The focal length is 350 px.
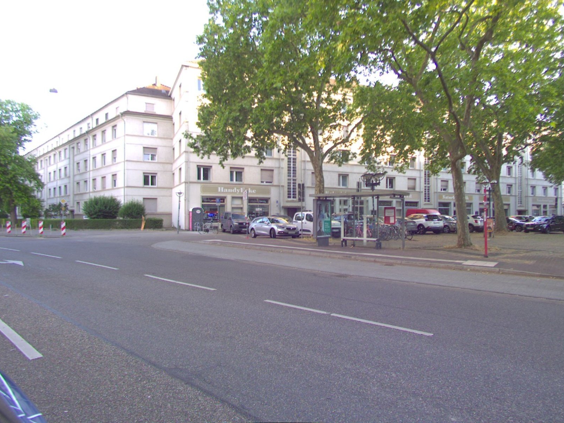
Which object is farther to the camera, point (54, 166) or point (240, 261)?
point (54, 166)

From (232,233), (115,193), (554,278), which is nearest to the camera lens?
(554,278)

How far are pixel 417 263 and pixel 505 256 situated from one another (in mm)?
3706

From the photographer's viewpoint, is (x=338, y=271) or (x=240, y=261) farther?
(x=240, y=261)

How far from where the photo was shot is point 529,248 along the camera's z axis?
1563cm

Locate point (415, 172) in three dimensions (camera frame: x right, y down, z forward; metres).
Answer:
(18.58, -5.33, 48.94)

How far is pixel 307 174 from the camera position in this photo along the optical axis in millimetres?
41741

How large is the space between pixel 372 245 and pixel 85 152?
49.0m

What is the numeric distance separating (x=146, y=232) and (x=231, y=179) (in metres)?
10.4

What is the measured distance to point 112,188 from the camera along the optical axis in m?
44.9

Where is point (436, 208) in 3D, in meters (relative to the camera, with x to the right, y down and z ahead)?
(22.25, -0.40, 50.60)

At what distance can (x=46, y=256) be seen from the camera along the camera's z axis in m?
14.4

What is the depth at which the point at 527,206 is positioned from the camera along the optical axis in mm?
59950

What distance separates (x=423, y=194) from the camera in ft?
163

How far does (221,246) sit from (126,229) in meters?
20.2

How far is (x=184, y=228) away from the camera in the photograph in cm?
3559

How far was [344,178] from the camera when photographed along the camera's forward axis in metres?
44.8

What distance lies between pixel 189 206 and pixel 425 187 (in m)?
33.6

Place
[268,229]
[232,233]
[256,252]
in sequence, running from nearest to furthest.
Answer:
1. [256,252]
2. [268,229]
3. [232,233]

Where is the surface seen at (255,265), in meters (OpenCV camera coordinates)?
(-0.90, 1.80, 11.97)

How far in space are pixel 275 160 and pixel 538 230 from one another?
25.4 m

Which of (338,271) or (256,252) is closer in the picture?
(338,271)

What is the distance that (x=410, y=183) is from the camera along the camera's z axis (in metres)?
48.9
